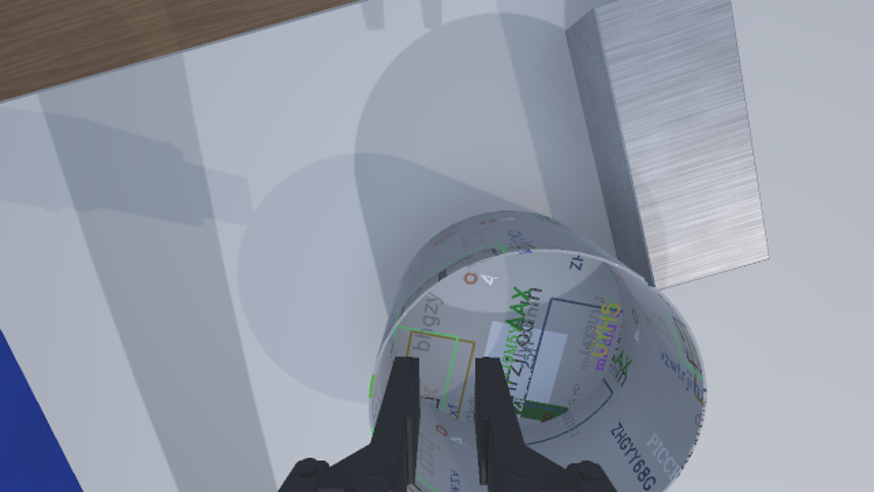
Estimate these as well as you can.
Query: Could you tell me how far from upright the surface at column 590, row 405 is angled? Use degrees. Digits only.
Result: 1
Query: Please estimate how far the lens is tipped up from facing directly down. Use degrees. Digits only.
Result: 14
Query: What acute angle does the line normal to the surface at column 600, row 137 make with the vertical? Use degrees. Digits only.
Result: 90
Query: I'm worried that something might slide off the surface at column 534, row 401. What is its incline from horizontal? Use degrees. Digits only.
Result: 0
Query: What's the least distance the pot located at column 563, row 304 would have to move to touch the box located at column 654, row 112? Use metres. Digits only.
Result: 0.006
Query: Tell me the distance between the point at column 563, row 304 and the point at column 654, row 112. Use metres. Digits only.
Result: 0.123
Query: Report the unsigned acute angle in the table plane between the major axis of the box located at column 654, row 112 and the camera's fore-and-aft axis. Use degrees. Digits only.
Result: 19
